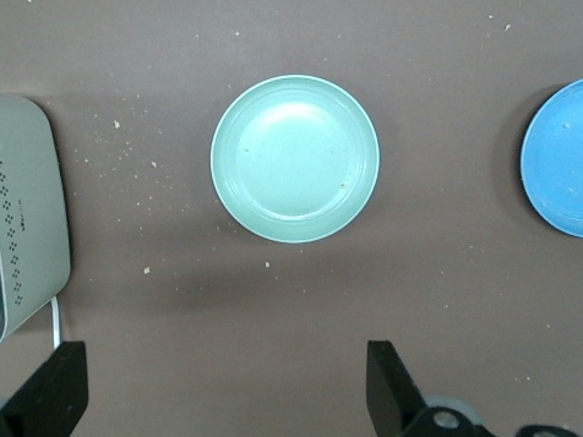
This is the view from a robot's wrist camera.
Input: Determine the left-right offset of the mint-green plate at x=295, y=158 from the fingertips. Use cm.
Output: right by 5.4
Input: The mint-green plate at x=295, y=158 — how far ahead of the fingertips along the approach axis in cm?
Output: 41.7
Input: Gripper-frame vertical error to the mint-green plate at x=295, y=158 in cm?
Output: up by 4.2
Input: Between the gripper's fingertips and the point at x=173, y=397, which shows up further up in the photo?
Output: the gripper's fingertips
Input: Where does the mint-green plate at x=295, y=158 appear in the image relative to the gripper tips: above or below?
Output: above
